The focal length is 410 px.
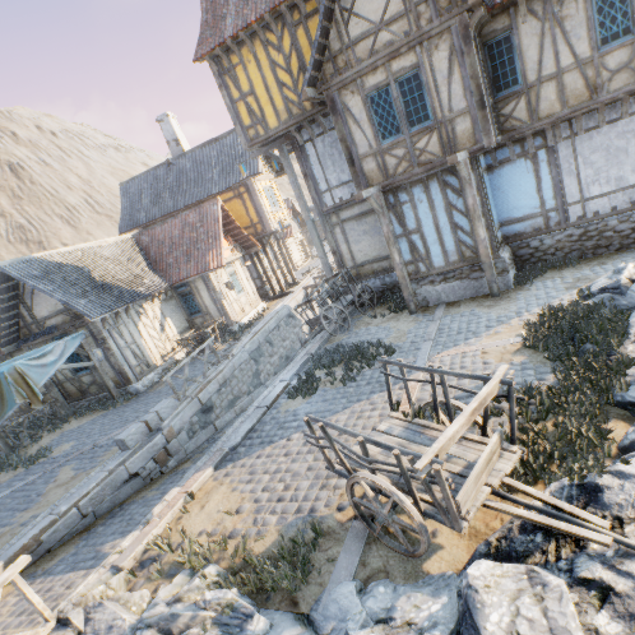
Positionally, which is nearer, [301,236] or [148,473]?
[148,473]

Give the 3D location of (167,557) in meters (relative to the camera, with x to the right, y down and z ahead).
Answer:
(-2.39, 3.88, 6.43)

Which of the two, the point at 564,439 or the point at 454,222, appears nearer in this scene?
the point at 564,439

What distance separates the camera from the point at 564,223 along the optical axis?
39.6 feet

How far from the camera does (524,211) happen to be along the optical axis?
1249 cm

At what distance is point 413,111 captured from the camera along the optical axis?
1138 centimetres

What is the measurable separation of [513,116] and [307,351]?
892 centimetres

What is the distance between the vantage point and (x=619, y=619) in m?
2.97

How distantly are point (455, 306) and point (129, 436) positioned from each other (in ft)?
33.0

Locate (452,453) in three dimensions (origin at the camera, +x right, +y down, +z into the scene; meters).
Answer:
(1.70, 1.72, 4.90)

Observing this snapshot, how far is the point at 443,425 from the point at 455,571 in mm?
1831

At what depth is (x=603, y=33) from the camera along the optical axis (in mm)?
9861

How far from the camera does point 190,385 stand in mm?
15372

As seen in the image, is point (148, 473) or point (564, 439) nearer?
point (564, 439)

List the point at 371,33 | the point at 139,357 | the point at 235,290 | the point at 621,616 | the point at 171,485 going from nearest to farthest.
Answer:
the point at 621,616 < the point at 171,485 < the point at 371,33 < the point at 139,357 < the point at 235,290

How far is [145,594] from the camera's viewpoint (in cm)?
577

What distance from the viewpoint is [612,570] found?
3234mm

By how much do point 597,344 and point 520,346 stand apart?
165 cm

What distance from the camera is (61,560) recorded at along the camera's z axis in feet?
27.0

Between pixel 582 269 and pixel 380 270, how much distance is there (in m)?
6.97

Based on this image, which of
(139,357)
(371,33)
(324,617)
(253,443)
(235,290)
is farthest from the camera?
(235,290)

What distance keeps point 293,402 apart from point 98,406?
11.0 metres

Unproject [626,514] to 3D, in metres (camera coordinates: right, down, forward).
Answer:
(2.99, 1.91, 3.58)
